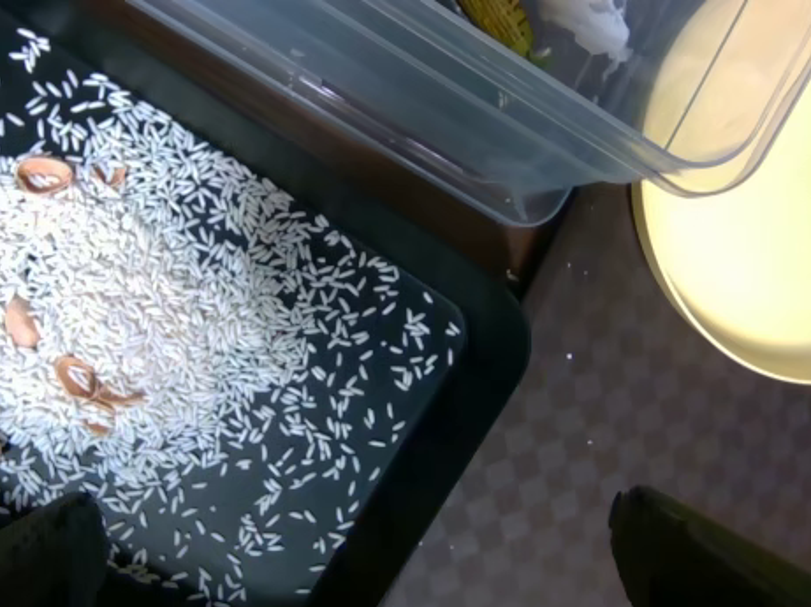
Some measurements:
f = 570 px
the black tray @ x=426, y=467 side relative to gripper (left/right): right
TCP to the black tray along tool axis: 11.3 centimetres
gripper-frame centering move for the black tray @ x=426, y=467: right 3.0 centimetres / down 8.6 centimetres
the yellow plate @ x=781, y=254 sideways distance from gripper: right 19.9 centimetres
